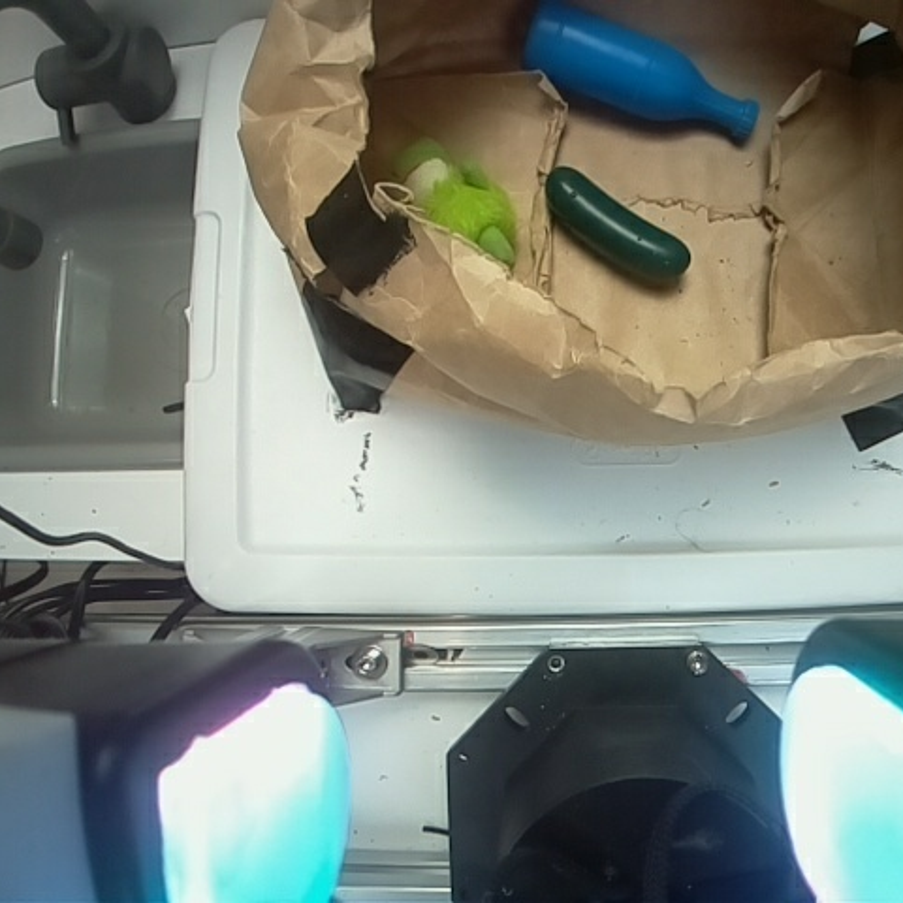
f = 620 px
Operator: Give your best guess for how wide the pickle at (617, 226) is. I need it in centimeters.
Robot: ~2.4 centimeters
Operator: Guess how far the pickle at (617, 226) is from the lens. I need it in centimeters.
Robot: ~27.5 centimeters
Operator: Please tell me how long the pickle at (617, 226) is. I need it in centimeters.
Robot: ~7.4 centimeters
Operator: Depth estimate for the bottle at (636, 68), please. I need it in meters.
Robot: ~0.272 meters
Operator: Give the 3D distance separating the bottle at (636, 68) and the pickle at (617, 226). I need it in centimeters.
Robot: ~7.3 centimeters
